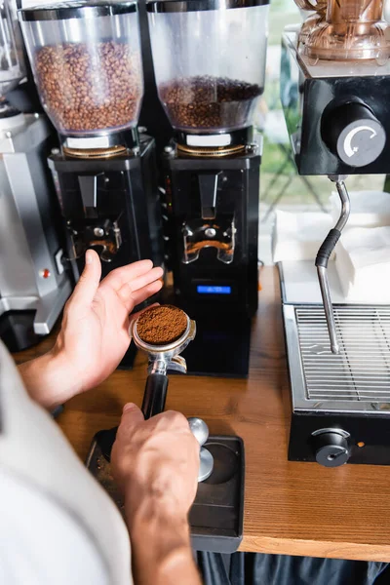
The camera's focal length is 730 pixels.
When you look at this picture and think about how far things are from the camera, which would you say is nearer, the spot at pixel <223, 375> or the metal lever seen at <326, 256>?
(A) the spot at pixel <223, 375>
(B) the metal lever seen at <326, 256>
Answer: B
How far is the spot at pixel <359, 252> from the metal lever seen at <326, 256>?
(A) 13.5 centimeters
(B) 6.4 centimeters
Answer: A
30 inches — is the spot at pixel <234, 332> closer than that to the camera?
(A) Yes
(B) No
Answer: B
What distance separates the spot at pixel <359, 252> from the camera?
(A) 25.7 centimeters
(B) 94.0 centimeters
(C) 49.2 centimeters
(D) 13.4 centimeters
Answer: B
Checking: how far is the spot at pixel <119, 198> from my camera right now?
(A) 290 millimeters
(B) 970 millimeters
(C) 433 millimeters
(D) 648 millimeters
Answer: B
